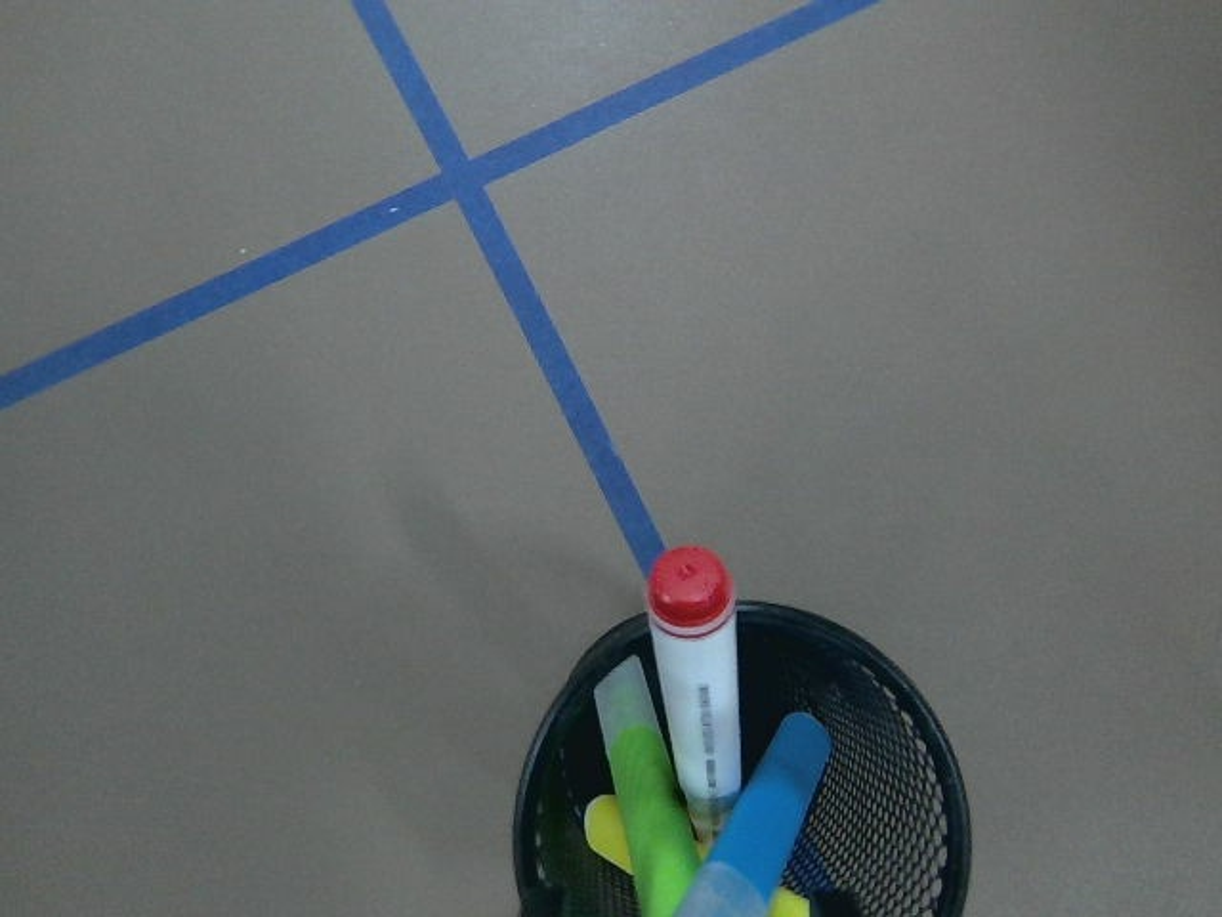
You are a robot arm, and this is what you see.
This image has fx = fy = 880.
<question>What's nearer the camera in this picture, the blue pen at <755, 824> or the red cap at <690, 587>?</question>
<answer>red cap</answer>
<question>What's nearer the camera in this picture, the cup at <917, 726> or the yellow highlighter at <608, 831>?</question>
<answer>cup</answer>
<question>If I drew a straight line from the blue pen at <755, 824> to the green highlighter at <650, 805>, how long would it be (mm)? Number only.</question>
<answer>25</answer>
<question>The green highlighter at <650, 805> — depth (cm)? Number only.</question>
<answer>20.2</answer>
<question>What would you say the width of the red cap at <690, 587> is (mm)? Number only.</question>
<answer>14</answer>
